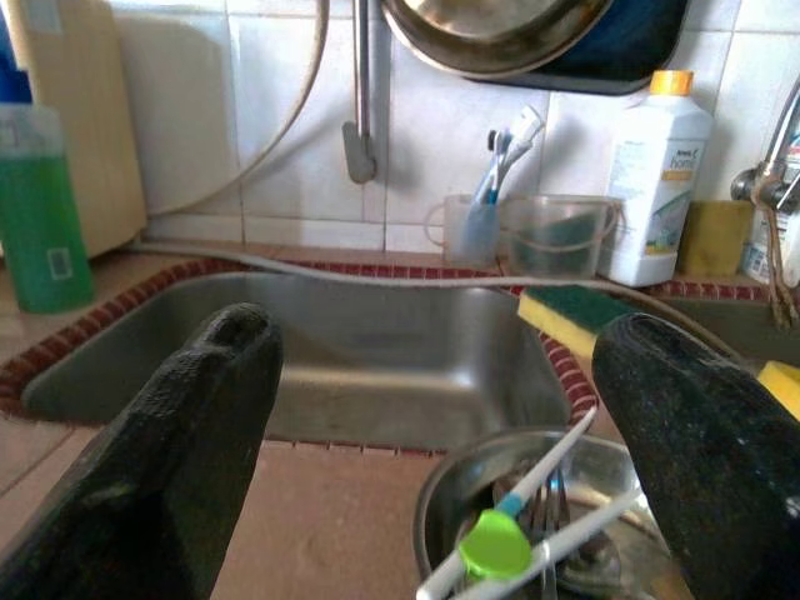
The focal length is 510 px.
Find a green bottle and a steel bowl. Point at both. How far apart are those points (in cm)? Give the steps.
Green bottle: pixel (43, 243), depth ≈ 41.1 cm
Steel bowl: pixel (481, 38), depth ≈ 49.4 cm
Offset across the image ≈ 42.6 cm
Depth offset = 49.4 − 41.1 = 8.3 cm
Straight-line distance = √(offset across the image² + depth offset²) = √(42.6² + 8.3²) = 43.4 cm
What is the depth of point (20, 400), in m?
0.328
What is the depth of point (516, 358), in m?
0.503
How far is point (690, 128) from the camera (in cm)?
49.8
